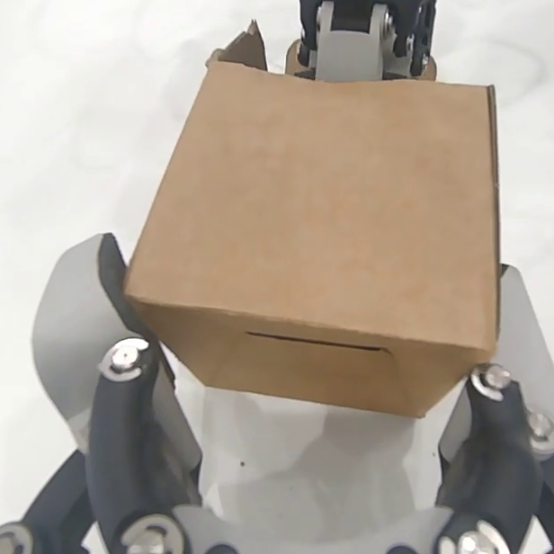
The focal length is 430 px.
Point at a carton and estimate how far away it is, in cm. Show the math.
Pixel: (326, 239)
Edges: (145, 223), (498, 256)
Size in the image = sqrt((498 - 145)^2 + (256 - 223)^2) = 355 px
Physical size: about 7.9 cm
Depth = focal length * physical size / size in the image = 430 * 7.9 / 355 = 9.6 cm
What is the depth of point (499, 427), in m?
0.08
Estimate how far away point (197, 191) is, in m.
0.10
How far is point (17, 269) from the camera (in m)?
0.19
